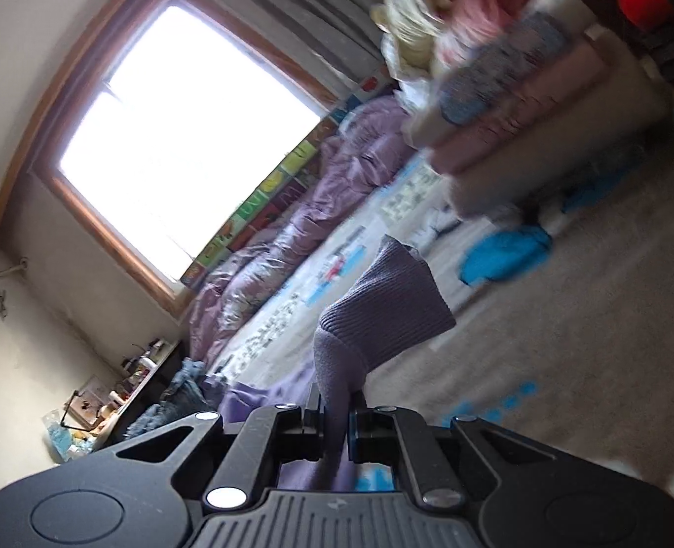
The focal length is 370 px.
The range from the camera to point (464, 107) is 27.1 cm.
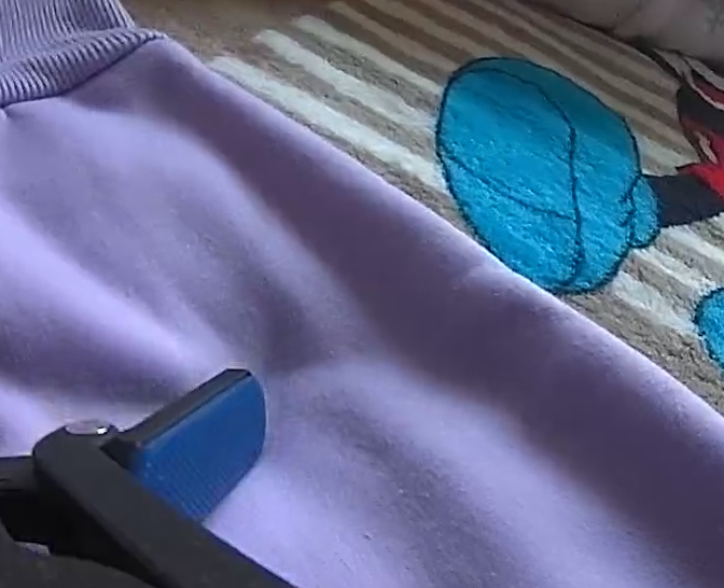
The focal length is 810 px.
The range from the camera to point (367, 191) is 18.4 cm.
